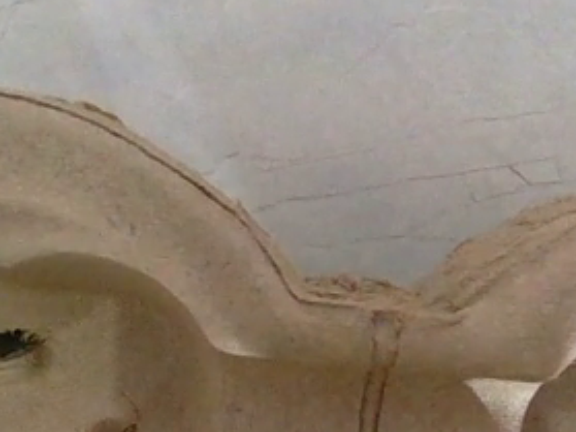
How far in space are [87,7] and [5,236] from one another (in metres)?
0.093

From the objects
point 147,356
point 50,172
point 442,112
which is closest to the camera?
point 50,172

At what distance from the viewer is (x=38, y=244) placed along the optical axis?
0.249 ft

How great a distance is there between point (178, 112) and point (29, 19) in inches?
1.29

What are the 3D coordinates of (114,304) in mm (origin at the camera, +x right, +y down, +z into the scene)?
(-22, 12, 104)

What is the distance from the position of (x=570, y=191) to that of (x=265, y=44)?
0.065 m

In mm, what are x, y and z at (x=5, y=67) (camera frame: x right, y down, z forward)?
(-54, -28, 160)

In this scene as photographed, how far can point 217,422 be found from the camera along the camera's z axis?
82 millimetres

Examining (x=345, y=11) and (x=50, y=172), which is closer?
(x=50, y=172)

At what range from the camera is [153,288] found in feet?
0.265

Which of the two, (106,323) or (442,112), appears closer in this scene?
(106,323)

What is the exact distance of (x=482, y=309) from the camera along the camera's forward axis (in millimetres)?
76

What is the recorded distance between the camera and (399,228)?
15.8 cm

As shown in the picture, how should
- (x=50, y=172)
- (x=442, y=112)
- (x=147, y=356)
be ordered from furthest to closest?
(x=442, y=112)
(x=147, y=356)
(x=50, y=172)

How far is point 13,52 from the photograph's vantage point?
0.160 meters

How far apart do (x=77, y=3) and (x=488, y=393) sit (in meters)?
0.115

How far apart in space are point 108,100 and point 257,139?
2.9 cm

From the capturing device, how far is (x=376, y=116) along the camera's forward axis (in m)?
0.158

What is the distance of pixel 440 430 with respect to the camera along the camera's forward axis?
0.079 meters

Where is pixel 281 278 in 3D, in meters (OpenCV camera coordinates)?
(-0.001, 0.006, 0.077)

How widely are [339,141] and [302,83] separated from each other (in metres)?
0.013

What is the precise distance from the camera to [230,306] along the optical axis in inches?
2.98

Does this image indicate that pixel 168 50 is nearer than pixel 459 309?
No
